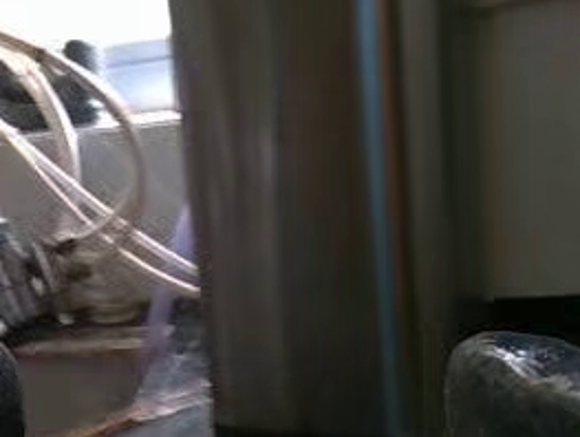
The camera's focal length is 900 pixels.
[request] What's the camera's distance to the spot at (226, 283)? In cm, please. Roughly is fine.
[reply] The depth is 37 centimeters.
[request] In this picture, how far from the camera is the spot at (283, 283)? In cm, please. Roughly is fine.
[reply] Maybe 35 centimeters.
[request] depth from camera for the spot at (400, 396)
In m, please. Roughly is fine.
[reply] Roughly 0.35 meters.
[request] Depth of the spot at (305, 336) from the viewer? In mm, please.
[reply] The depth is 353 millimeters.
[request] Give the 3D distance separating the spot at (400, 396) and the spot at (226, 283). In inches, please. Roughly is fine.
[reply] My estimate is 3 inches.
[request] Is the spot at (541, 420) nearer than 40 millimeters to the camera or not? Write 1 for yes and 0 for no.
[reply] 0
